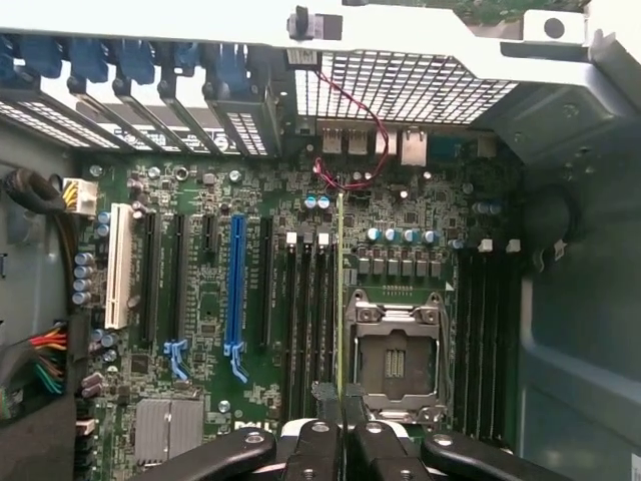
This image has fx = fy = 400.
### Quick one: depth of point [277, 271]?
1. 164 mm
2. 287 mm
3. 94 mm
2.

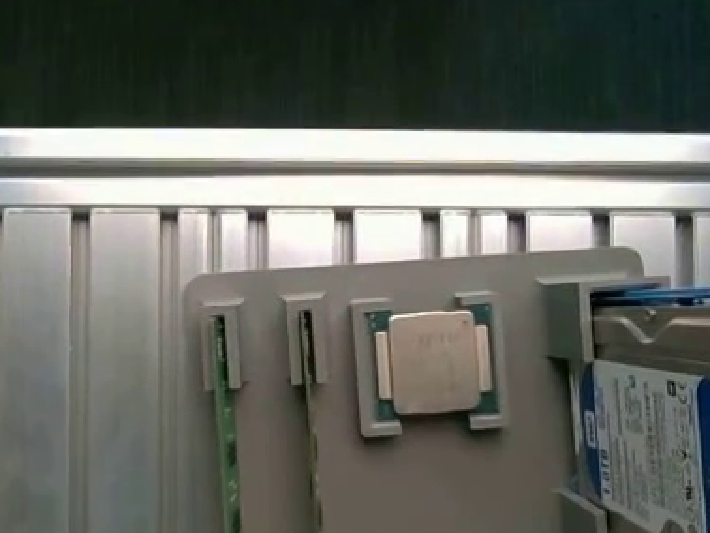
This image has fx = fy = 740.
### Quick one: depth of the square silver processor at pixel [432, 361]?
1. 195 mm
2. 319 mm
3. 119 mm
2.

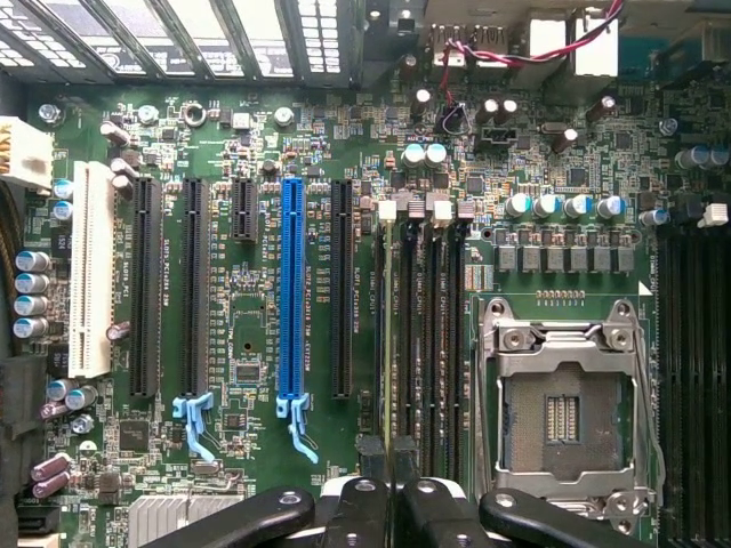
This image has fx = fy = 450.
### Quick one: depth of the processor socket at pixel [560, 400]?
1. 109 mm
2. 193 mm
2.

